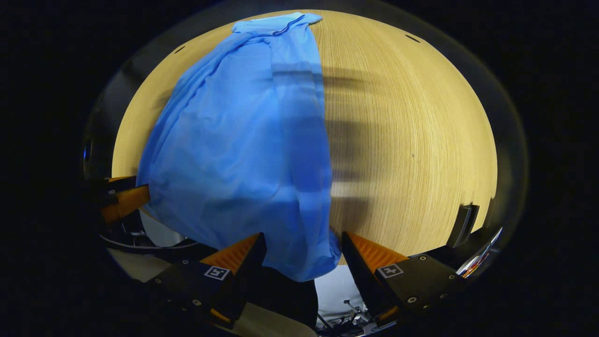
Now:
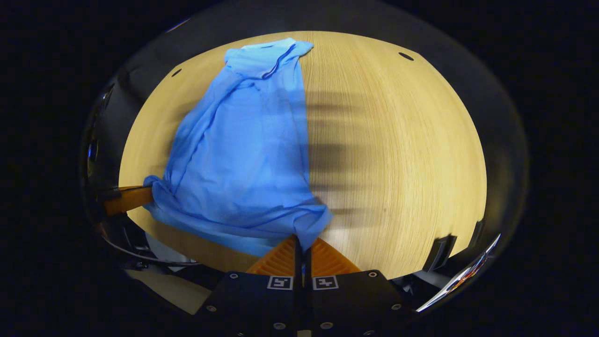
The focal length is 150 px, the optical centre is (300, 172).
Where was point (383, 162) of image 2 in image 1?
[406, 114]
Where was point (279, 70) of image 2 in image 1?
[290, 30]
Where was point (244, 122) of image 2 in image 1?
[251, 68]
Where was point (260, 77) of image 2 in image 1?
[270, 34]
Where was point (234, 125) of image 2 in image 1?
[239, 70]
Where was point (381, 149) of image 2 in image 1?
[401, 102]
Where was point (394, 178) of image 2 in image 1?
[418, 132]
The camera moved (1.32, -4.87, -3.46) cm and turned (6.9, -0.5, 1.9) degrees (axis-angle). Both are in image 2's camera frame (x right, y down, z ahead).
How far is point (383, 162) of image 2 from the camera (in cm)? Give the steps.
Same point in image 1: (406, 114)
Lens distortion: too large to triangulate
Depth by eye ≈ 16.9 cm
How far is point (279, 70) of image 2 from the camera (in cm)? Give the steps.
Same point in image 1: (290, 30)
Lens distortion: too large to triangulate
Depth by eye ≈ 20.9 cm
